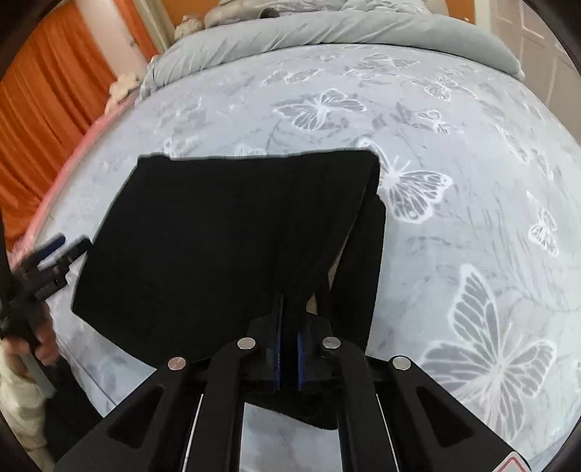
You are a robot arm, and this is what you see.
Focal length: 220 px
Question: how far apart the spot at pixel (433, 351) and the spot at pixel (381, 370)
[meters] Round it.
Answer: approx. 0.09 meters

Question: What's the distance between the spot at pixel (268, 86) and the spot at pixel (125, 113)? [meters] Round it.
Answer: approx. 1.81 meters

Question: Straight-line distance, the spot at pixel (306, 133) to the spot at pixel (307, 385)? [meters] Round it.
Answer: approx. 0.27 meters

Question: Nearer to camera: the spot at pixel (381, 370), or the spot at pixel (306, 133)?
Answer: the spot at pixel (381, 370)

Question: Please verify whether the lens is less than 0.1 meters from the spot at pixel (307, 385).
Answer: yes

Question: What's the distance from my viewpoint to the spot at pixel (433, 351)? [meters] Round it.
Answer: approx. 0.12 meters

Question: So how much further back is the spot at pixel (268, 86) than the spot at pixel (320, 409), then? [meters] Round it.
Answer: approx. 0.29 meters

